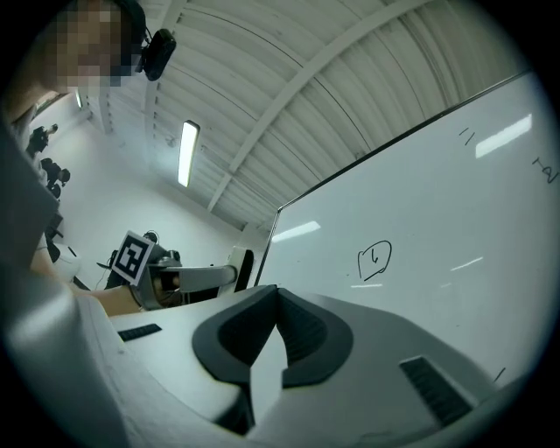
In camera coordinates, the surface at 318,284 has a depth of 24 centimeters.
The surface at 215,153 is at a depth of 176 centimeters.
In camera coordinates, the surface at 189,227 has a depth of 240 centimeters.
The distance from the camera to the surface at 381,168 is 25 centimeters.
Measured from the camera, the surface at 173,288 is 13 centimeters away.
The estimated distance from the surface at 189,227 to the surface at 228,197 is 102 centimeters.
In camera coordinates, the surface at 228,197 has a depth of 252 centimeters.
